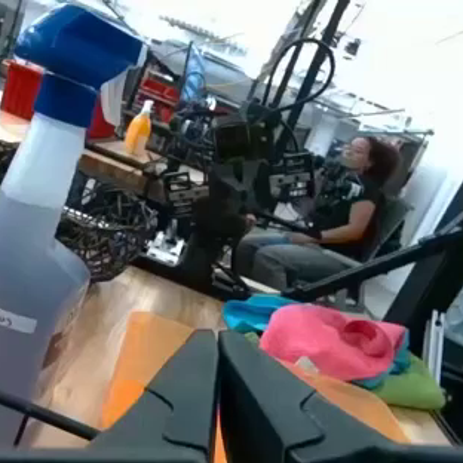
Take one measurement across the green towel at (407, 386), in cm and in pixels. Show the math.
True size ≈ 6.3 cm
Edge pixels: (395, 374), (428, 408)
Size in pixels = √((428 − 395)² + (408 − 374)²) = 47 px
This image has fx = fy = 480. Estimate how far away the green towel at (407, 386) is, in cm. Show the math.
Depth = focal length × true size / size in pixels = 480 × 6.3 / 47 = 64.3 cm
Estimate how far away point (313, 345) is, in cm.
62.5
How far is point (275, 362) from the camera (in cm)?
8.6
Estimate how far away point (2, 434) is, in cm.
30.6
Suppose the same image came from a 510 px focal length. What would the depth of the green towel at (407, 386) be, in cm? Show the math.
Depth = focal length × true size / size in pixels = 510 × 6.3 / 47 = 68.4 cm
